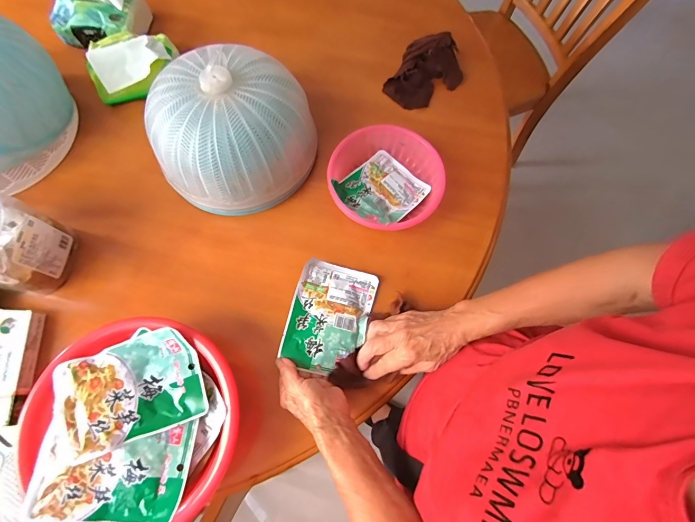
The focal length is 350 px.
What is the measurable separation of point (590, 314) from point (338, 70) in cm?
55.9

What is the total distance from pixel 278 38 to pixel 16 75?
406 mm

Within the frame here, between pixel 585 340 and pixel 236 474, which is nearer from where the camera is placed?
pixel 585 340

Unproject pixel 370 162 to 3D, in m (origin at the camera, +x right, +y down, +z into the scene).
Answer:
(0.037, -0.156, 0.562)

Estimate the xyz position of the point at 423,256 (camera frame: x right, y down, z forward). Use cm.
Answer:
(11.4, -0.7, 53.3)

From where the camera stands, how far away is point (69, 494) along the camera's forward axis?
36.9 cm

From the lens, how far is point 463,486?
0.860ft

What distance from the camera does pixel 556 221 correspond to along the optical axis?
1558mm

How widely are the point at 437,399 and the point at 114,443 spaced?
354 millimetres

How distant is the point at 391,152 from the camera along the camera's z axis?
57.5cm

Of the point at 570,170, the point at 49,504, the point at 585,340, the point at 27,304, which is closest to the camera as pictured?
the point at 585,340

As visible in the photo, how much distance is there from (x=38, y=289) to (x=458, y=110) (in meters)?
0.707

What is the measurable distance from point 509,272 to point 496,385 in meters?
1.429

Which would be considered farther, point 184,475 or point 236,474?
point 236,474

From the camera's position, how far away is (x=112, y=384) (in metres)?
0.391

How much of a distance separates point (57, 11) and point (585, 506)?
92.8 cm

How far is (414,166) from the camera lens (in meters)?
0.571

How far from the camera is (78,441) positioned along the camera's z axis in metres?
0.371

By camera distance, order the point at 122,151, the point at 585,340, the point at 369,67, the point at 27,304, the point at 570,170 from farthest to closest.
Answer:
1. the point at 570,170
2. the point at 369,67
3. the point at 122,151
4. the point at 27,304
5. the point at 585,340

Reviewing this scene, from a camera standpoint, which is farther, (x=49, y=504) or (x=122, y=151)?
(x=122, y=151)

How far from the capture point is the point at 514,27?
3.639ft

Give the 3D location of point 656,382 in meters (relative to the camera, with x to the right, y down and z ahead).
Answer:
(0.173, 0.068, 0.197)

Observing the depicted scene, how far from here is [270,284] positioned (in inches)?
20.31
